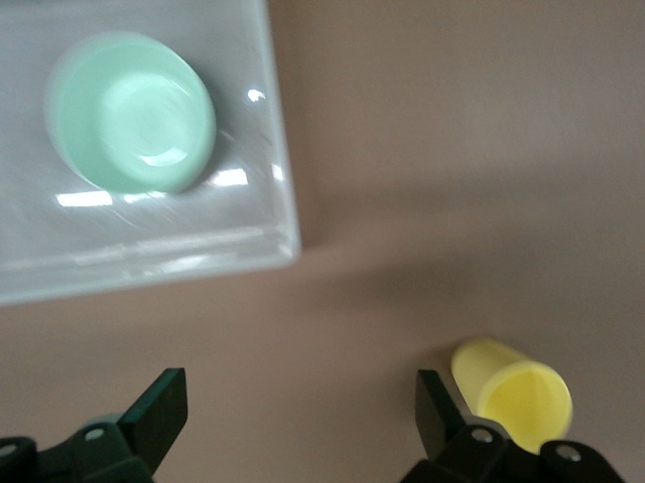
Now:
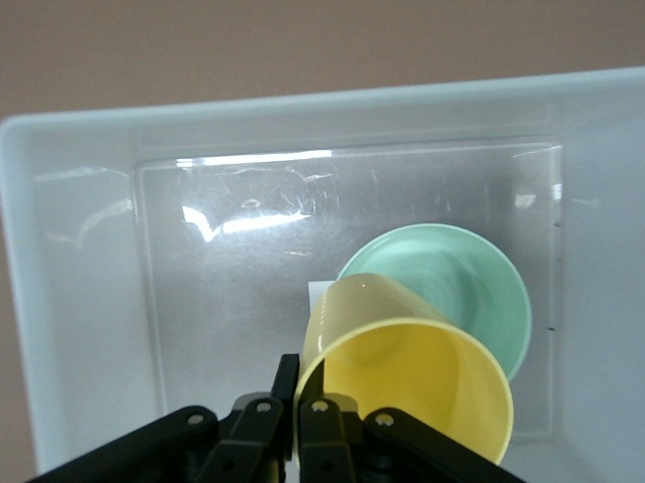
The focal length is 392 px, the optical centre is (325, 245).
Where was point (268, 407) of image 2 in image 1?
on the gripper
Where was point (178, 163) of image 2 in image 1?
out of view
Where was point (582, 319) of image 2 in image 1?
[272, 115]
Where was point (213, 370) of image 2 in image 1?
out of view
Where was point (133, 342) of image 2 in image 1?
out of view
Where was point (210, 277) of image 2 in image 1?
out of view
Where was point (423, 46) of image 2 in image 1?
out of view
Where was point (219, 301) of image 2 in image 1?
out of view
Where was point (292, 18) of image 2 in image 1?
out of view
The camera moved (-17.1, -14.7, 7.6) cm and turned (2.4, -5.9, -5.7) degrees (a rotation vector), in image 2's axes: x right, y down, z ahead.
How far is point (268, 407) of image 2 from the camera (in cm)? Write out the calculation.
In image 1: it moves with the camera, so can't triangulate
Estimated depth ≈ 11.8 cm
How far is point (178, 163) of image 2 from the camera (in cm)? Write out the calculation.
In image 1: out of view, so can't triangulate
Estimated depth ≈ 27.6 cm
